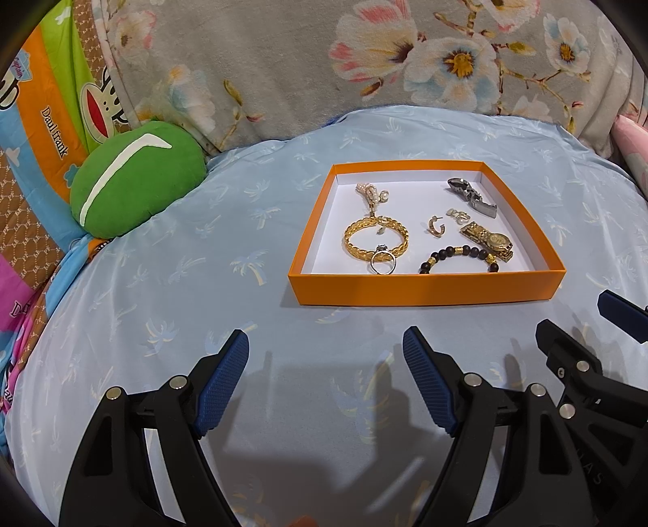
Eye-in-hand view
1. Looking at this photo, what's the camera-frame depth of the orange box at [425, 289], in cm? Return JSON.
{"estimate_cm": 14.9}
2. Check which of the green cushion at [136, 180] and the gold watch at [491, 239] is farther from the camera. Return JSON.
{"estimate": "green cushion"}
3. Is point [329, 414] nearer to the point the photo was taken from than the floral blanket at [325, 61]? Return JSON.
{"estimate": true}
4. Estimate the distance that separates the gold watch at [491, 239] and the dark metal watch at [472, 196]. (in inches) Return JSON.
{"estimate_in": 3.2}
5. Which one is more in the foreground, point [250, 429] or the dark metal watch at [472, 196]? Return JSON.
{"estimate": "point [250, 429]"}
